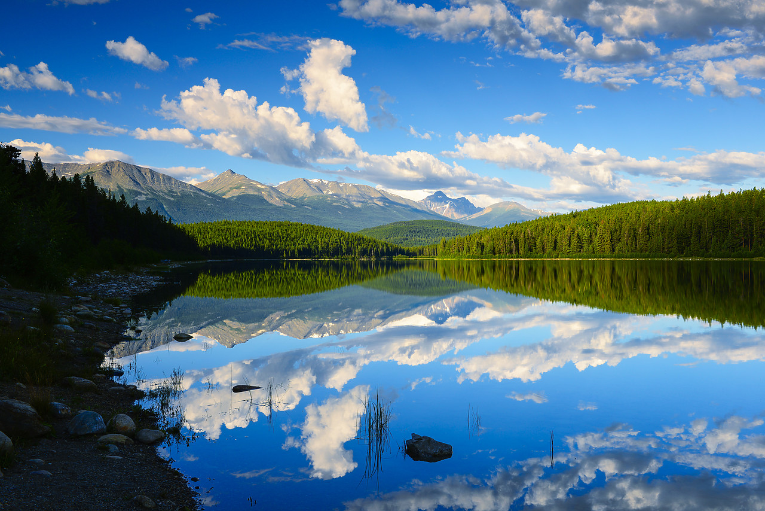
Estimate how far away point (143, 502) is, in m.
6.494
